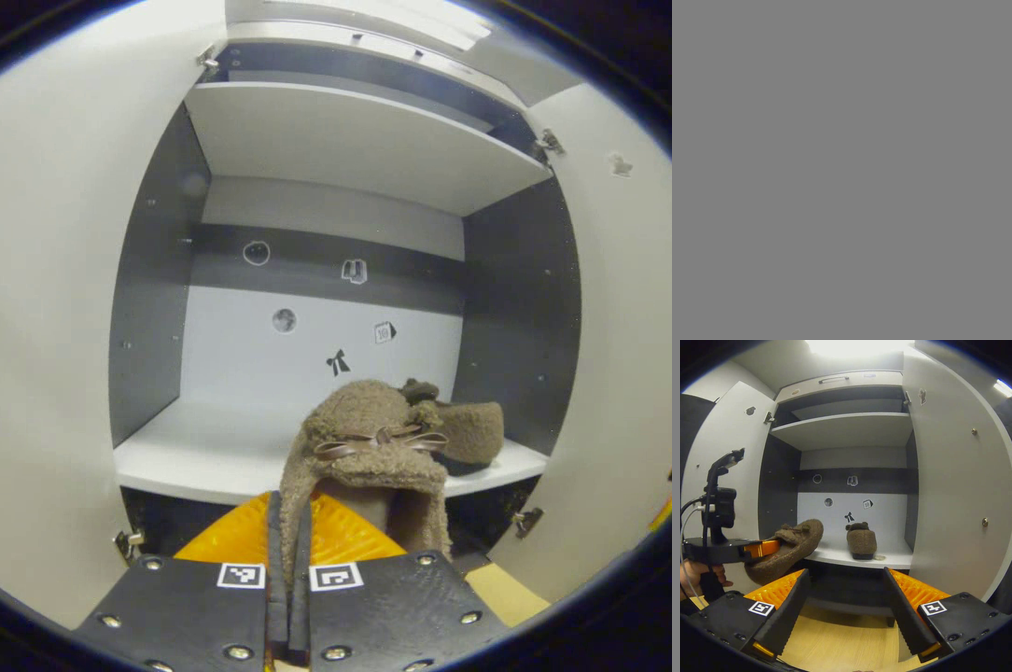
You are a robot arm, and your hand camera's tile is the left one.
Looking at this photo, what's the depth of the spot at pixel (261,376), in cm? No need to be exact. 48 centimeters
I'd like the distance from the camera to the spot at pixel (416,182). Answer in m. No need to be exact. 0.46 meters
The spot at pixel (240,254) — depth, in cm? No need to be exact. 45 centimeters
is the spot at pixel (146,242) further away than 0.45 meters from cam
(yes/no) no
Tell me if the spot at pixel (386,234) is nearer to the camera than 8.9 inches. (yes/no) no
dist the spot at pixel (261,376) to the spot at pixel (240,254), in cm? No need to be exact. 23 centimeters
